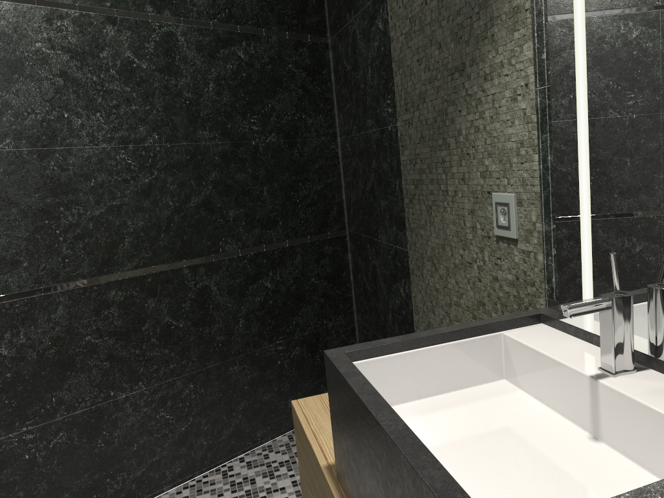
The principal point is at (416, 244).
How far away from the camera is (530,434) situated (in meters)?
1.17

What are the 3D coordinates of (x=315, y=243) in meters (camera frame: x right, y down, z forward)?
(-0.59, -0.01, 3.29)

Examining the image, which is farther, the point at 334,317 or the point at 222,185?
the point at 334,317

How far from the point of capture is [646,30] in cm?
104

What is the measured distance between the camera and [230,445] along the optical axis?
2.94 meters

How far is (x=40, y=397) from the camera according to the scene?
2.28 metres

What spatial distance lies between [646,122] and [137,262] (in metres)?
2.26

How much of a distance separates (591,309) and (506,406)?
1.17 feet

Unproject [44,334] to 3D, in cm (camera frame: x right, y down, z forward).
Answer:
(-150, 36, 229)

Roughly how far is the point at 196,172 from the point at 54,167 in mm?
603

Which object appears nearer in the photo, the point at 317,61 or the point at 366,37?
the point at 366,37

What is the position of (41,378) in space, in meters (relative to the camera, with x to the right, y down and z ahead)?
(-1.52, 0.54, 2.28)

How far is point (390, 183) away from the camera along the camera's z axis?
103 inches

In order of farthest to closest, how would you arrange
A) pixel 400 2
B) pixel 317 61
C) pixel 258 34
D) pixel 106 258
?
pixel 317 61, pixel 258 34, pixel 106 258, pixel 400 2

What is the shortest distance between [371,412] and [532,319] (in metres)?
0.64

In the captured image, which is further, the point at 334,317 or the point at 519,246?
the point at 334,317

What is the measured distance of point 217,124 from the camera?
280 centimetres

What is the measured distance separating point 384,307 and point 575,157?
6.00 feet

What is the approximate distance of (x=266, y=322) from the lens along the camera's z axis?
307 cm

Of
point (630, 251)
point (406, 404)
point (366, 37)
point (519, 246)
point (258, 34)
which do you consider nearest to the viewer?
point (630, 251)

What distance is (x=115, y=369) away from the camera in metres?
2.50

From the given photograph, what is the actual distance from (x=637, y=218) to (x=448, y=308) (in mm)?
1136

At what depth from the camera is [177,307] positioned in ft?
8.83
